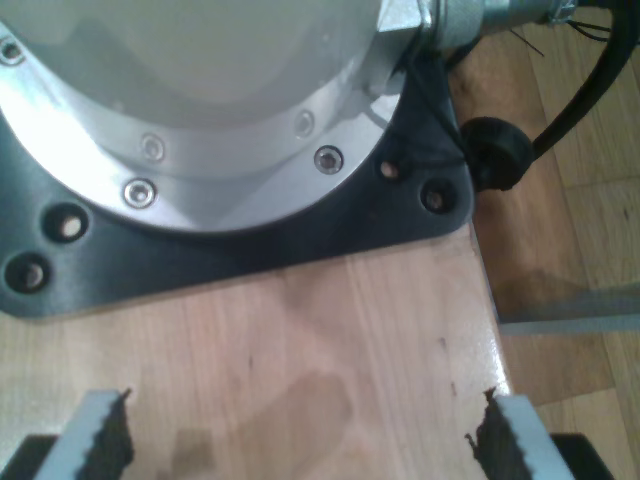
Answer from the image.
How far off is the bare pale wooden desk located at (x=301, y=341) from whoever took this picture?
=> It's roughly 0.185 metres from the lens.
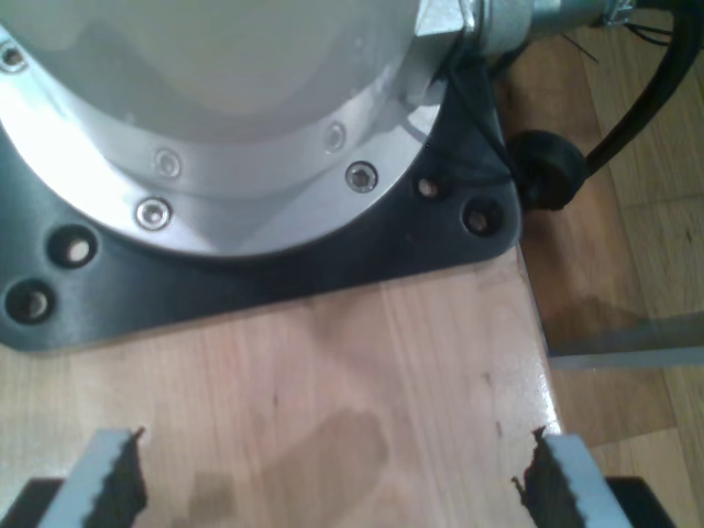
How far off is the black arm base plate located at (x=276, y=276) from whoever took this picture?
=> It's roughly 0.182 metres from the lens.
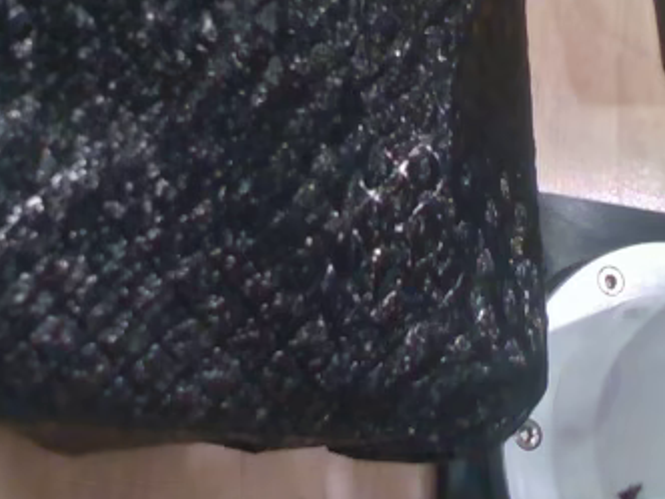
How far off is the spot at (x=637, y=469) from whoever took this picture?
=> It's roughly 0.318 metres from the lens.
